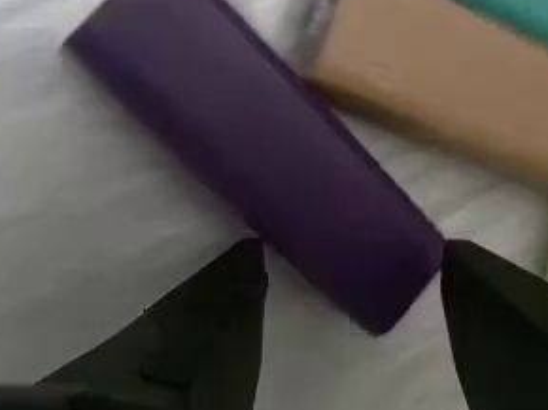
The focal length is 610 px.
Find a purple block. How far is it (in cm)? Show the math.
Location: (167, 44)
Edges: (219, 193), (314, 98)
Apparent span = √((314 - 219)² + (193 - 98)²) = 134 px
True span ≈ 2.2 cm
Depth = focal length · true span / apparent span = 610 · 2.2 / 134 = 10.0 cm
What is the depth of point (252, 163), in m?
0.101
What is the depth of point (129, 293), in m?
0.113
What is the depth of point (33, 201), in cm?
10.6
